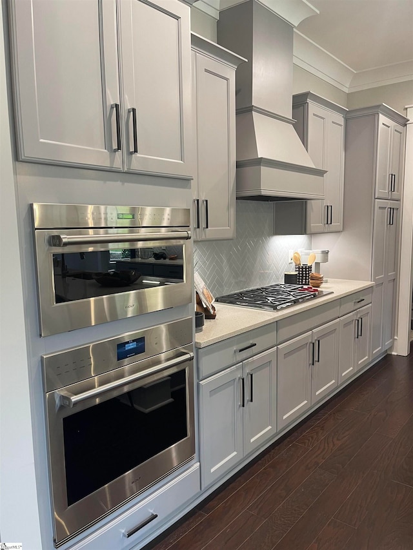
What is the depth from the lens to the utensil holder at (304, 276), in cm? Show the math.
Edges: (304, 264), (304, 285)
Physical span across the view ≈ 18.6 cm
Span in pixels = 285 − 264 = 21 px
Focal length ≈ 420 px
Distance from the camera = focal length × physical span ÷ span in pixels = 420 × 18.6 ÷ 21 = 372.0 cm
